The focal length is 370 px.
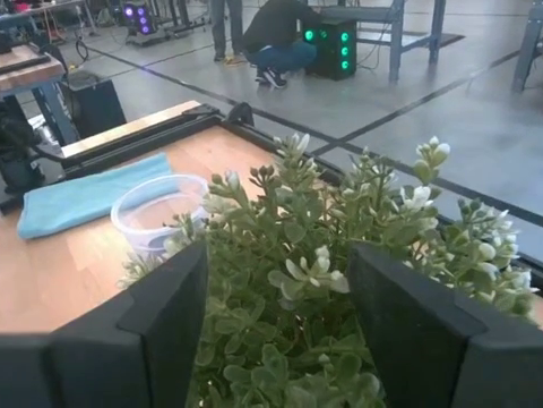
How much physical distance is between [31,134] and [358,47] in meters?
3.420

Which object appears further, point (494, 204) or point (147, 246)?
point (494, 204)

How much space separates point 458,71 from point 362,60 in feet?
2.773

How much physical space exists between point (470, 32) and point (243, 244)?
464.6 cm

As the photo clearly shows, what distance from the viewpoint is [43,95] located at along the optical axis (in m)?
1.657

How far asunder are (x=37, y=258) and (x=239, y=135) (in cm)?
38.2

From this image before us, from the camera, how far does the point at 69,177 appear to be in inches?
23.36

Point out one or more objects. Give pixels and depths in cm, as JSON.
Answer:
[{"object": "person", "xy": [275, 41], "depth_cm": 319.1}]

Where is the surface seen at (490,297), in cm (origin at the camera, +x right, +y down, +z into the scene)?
(7.3, 3.1, 12.7)

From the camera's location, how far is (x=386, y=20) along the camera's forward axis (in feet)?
9.778

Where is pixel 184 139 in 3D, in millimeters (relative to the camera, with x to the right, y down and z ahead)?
(-167, -123, 692)

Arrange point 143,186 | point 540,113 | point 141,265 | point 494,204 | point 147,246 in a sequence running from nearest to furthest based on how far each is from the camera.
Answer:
point 141,265 < point 147,246 < point 143,186 < point 494,204 < point 540,113

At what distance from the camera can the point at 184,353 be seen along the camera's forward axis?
81 mm

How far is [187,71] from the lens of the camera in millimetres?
4034

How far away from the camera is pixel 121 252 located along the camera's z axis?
17.49 inches

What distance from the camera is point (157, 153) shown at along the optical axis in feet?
2.148

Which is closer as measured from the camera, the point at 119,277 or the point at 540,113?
the point at 119,277

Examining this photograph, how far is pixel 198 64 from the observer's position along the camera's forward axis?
164.46 inches
